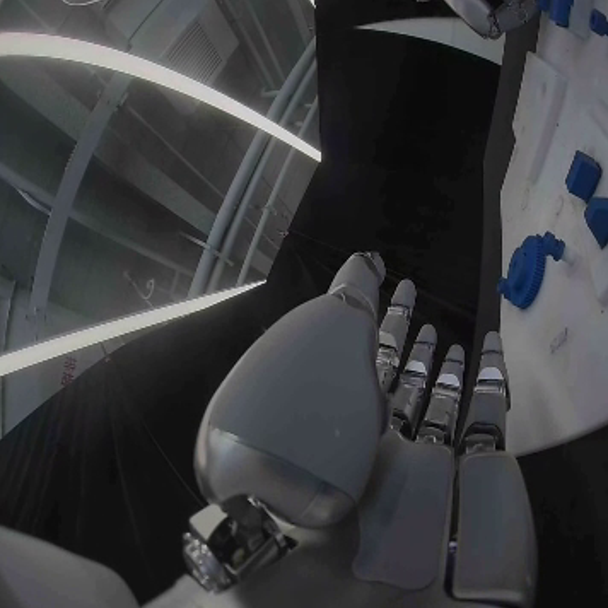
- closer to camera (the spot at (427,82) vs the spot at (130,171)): the spot at (427,82)
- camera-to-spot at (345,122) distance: 1.44 m
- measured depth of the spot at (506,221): 0.24 m
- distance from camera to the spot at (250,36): 1.88 m
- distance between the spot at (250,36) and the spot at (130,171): 1.73 m
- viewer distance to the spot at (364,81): 1.14 m
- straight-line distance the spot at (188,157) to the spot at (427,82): 2.25 m
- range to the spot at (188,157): 2.10 m
